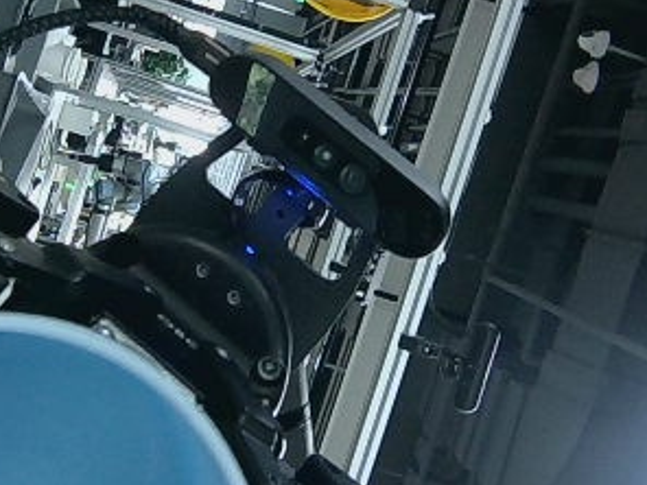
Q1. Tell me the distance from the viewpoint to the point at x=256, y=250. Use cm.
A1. Roughly 31.4 centimetres from the viewpoint.

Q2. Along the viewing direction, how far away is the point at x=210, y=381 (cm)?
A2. Looks like 24.6 centimetres.

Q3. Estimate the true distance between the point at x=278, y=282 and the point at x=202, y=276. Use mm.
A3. Roughly 35 millimetres in a straight line.

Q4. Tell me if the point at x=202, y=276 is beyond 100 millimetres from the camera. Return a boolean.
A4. true

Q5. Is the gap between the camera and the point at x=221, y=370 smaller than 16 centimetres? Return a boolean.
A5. false

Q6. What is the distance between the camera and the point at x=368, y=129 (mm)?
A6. 319 millimetres from the camera.

